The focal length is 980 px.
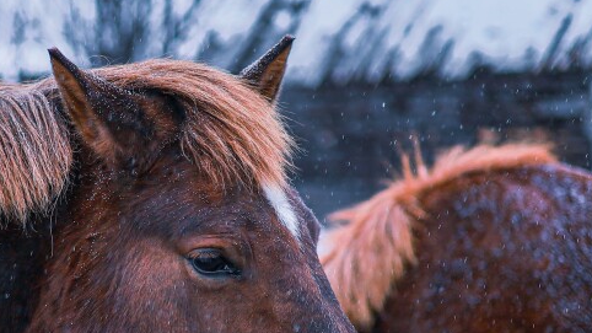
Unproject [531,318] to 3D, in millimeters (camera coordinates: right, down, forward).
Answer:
(740, 487, 3249)

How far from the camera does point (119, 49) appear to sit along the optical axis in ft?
23.9

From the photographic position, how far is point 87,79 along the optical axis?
1901mm

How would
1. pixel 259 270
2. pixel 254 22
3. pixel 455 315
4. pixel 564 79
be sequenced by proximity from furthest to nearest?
pixel 254 22 → pixel 564 79 → pixel 455 315 → pixel 259 270

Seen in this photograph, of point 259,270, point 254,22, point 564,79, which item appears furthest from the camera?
point 254,22

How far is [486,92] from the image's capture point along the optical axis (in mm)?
8446

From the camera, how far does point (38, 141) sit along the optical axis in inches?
75.0

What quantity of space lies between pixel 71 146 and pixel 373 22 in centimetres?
748

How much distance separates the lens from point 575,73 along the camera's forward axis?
8.03 meters

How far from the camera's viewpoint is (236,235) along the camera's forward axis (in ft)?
6.31

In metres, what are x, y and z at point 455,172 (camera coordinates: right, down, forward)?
(0.55, 0.02, 3.60)

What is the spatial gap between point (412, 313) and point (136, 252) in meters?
1.61

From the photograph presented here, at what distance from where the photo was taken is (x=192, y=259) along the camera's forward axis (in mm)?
1914

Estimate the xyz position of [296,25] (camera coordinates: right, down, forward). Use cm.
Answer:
(-1, -136, 960)

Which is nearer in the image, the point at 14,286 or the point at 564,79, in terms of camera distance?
the point at 14,286

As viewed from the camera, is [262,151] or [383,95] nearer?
[262,151]

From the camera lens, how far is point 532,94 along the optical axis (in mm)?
8423

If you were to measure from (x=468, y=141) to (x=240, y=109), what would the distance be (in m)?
6.53

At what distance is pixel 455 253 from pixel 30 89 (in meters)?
1.78

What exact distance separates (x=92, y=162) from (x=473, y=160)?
77.3 inches

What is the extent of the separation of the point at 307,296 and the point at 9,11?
5.72 metres

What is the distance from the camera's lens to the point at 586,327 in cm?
321
